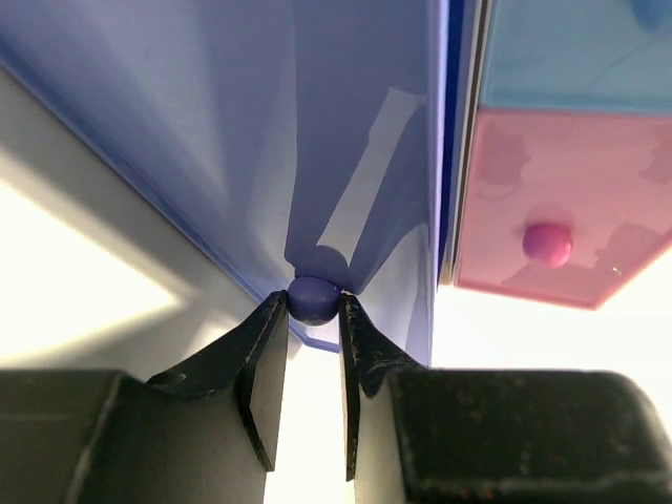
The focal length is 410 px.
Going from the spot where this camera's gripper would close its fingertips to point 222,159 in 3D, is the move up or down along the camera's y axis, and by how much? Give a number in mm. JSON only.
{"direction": "up", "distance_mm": 38}

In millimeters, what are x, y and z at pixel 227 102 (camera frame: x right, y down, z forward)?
(-18, -27, 72)

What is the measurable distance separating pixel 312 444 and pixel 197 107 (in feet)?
0.938

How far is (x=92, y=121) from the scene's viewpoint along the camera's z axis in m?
0.090

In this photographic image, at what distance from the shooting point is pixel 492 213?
0.570 ft

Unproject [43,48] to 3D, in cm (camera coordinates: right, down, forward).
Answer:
(-5.2, -3.8, 7.4)

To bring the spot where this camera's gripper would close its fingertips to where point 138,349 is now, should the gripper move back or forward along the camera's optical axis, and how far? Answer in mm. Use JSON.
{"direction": "back", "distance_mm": 29}

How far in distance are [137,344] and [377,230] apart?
0.257 ft

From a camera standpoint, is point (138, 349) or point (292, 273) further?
point (292, 273)

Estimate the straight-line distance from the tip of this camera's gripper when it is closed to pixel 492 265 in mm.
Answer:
117

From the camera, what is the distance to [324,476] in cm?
35.4

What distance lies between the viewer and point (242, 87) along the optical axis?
68 mm

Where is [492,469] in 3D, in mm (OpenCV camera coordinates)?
(12, 15, 29)

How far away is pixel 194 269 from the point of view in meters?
0.142

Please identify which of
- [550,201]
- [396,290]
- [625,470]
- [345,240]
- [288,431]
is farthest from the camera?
[288,431]

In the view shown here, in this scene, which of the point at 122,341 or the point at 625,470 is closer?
the point at 625,470

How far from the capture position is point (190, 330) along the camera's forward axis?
0.144 metres

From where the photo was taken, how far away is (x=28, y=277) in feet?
0.285

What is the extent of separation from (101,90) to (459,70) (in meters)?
0.088

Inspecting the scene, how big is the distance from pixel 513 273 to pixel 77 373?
223 mm

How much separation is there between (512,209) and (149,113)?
5.54 inches

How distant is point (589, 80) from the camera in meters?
0.104

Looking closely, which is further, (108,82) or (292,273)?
(292,273)

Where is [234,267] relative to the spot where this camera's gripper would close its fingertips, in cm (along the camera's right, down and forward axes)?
(-3.1, -1.2, 0.9)

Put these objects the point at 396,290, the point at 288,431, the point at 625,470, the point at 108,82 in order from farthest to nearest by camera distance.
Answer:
the point at 288,431 → the point at 396,290 → the point at 108,82 → the point at 625,470

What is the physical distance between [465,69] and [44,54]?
0.319ft

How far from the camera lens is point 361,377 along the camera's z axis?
7.5 cm
